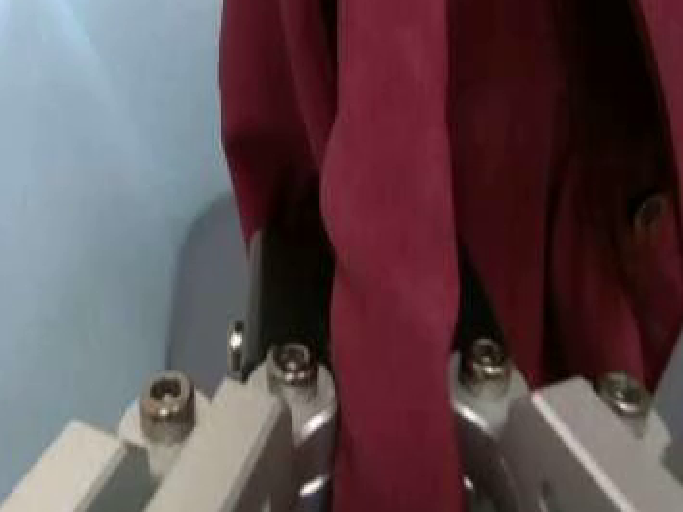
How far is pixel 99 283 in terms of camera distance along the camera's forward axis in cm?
66.1

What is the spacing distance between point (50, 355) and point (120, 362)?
4.41 inches

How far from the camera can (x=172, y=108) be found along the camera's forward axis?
0.766 m

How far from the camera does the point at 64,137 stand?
640 mm

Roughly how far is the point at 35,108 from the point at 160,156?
0.692ft

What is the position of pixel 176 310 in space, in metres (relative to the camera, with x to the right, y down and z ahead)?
(-0.217, 0.054, 0.804)

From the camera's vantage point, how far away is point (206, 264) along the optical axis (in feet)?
2.723

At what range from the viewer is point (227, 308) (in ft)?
2.558

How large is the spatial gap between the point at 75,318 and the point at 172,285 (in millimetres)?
209

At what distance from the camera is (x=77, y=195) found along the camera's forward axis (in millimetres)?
648

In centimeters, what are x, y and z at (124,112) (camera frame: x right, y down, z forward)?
(-26.9, -13.2, 74.4)

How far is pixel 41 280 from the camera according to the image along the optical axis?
575mm

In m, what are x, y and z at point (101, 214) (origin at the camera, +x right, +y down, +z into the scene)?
(-0.272, -0.035, 0.683)

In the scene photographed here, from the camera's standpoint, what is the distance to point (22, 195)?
0.568 m

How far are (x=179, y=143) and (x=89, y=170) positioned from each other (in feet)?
0.496

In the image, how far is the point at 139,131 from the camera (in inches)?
30.28
